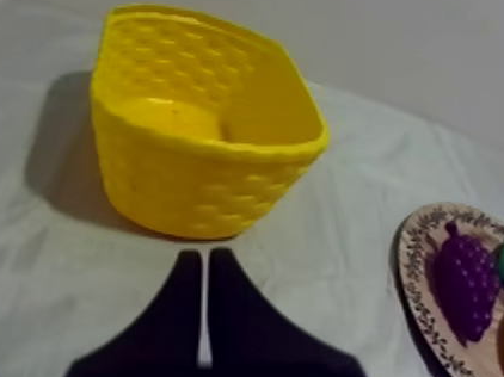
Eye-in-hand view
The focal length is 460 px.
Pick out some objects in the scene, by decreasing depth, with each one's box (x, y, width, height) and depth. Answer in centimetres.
1. yellow plastic basket: [91, 5, 237, 234]; 52.5 cm
2. purple grape bunch: [434, 222, 66, 120]; 37.9 cm

